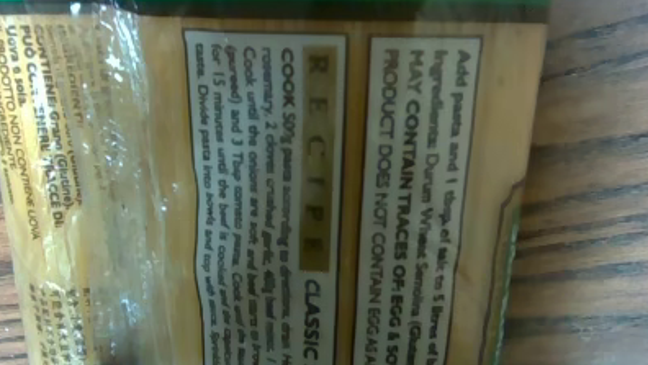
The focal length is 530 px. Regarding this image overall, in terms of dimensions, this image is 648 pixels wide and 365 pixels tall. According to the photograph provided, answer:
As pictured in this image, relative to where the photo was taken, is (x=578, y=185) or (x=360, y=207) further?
(x=578, y=185)

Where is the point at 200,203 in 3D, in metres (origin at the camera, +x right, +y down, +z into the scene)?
(-0.015, 0.003, 0.063)

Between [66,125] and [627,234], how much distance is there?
3.44 inches

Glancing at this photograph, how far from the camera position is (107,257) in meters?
0.073

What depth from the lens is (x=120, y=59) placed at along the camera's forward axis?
6.3 cm

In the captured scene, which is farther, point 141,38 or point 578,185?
point 578,185

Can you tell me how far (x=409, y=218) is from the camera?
0.062m

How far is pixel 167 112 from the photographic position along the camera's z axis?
61 millimetres

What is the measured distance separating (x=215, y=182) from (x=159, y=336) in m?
0.025

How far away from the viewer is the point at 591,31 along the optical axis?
81 mm

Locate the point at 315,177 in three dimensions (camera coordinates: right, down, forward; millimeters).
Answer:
(-1, -1, 60)

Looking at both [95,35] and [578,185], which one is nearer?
[95,35]

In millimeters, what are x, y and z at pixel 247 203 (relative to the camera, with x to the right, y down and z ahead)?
(-9, 3, 62)

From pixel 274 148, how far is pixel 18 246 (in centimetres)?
4.7

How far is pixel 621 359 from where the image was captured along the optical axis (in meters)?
0.093

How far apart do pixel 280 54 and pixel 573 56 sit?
50mm

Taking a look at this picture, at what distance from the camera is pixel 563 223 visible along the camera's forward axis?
0.292 feet

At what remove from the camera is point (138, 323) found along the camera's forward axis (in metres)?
0.073

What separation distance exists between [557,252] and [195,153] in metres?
0.063

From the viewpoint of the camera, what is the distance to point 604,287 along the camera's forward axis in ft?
0.297

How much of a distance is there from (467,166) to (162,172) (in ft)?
0.118
